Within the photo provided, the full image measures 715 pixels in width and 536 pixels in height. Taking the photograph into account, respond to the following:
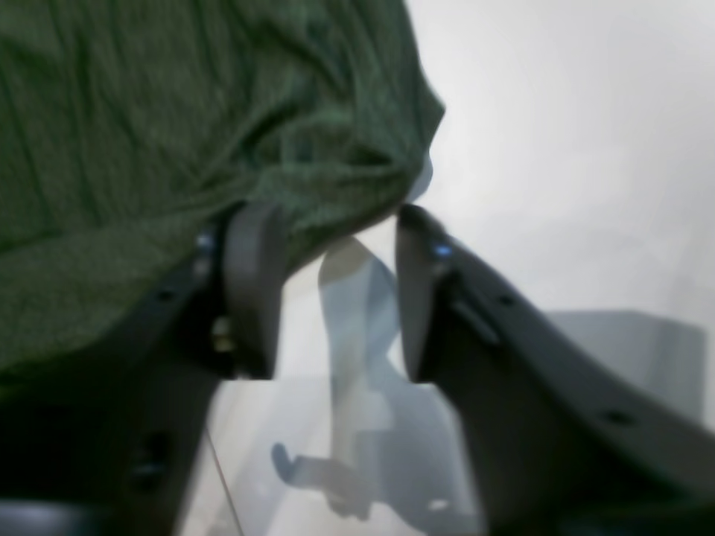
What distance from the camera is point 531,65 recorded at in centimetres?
12.5

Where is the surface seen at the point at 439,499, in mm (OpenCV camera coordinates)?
(29, 81, 144)

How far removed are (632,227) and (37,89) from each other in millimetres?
241

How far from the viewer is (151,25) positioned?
0.156 meters

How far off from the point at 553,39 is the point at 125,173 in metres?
0.162

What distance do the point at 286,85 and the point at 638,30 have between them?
105 millimetres

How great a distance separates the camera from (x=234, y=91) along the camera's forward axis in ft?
0.477

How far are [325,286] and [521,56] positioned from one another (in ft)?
0.314

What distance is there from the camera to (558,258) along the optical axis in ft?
0.418

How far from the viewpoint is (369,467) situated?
0.494 feet

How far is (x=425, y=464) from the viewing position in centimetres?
14.5

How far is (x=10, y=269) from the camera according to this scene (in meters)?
0.184

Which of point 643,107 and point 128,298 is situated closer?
point 643,107

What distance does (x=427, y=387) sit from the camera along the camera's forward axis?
0.466 ft

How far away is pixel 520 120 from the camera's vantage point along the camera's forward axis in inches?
4.99

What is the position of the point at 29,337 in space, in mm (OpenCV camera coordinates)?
(-151, 32, 178)

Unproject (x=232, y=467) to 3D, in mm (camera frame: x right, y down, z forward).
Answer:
(-52, 83, 167)

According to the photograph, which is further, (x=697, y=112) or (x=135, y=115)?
(x=135, y=115)

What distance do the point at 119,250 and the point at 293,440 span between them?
0.104 m

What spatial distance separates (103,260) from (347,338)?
0.108 meters

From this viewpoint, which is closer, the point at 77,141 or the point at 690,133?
the point at 690,133
